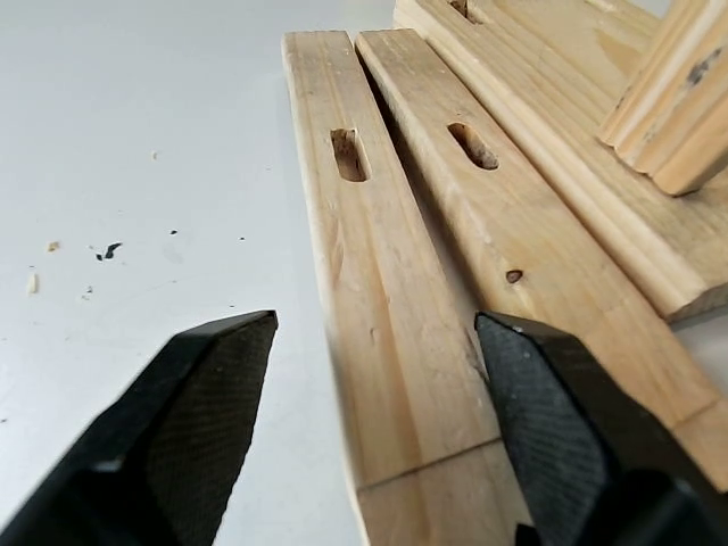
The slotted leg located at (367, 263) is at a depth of 9.7 cm.
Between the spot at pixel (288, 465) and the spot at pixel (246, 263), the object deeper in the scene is the spot at pixel (246, 263).
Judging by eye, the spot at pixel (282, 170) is 15.4 cm from the camera.
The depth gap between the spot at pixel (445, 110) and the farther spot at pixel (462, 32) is 3.3 cm.
